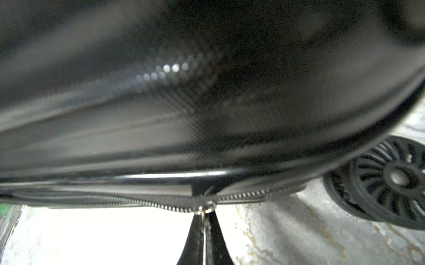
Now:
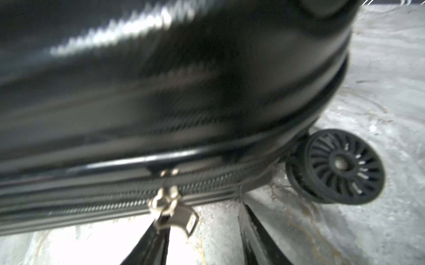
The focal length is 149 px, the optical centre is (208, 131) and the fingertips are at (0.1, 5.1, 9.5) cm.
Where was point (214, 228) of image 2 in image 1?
[264, 214]
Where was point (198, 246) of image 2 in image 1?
[247, 232]
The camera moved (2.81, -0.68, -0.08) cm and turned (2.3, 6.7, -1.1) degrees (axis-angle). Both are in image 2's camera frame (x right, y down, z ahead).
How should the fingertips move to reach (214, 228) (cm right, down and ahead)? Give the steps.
Same point in image 1: (264, 214)
Lens distortion: small
Corrected for the turn = (264, 214) rotated by (-2.3, -6.7, 1.1) degrees = (244, 220)
Parallax in x = 244 - 214 = 30 px
Pixels from centre = 244 - 208 = 36 px
Depth = (focal length * move right - pixels from centre * move ahead) / parallax = (149 * 2.81 - 36 * (-0.08)) / 30 = (418.69 - (-2.88)) / 30 = 421.57 / 30 = 14.1 cm
Right of the camera: about 0.6 cm
Down from the camera: about 8.6 cm
From the fingertips = (right, down, depth) - fingertips = (0.6, 8.6, 14.1) - (0.1, 5.1, 9.5) = (0.5, 3.5, 4.6) cm
Would the fingertips close on that exact spot? no
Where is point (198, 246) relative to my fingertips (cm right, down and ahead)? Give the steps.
Same point in image 1: (247, 232)
Lens distortion: small
Corrected for the turn = (247, 232) rotated by (-2.3, -6.7, 1.1) degrees = (228, 239)
Parallax in x = 228 - 198 = 30 px
Pixels from centre = 228 - 208 = 20 px
Depth = (focal length * move right - pixels from centre * move ahead) / parallax = (149 * 2.81 - 20 * (-0.08)) / 30 = (418.69 - (-1.6)) / 30 = 420.29 / 30 = 14.0 cm
Right of the camera: about -0.9 cm
Down from the camera: about 10.2 cm
From the fingertips = (right, down, depth) - fingertips = (-0.9, 10.2, 14.0) - (0.1, 5.1, 9.5) = (-1.0, 5.1, 4.5) cm
Would the fingertips close on that exact spot? no
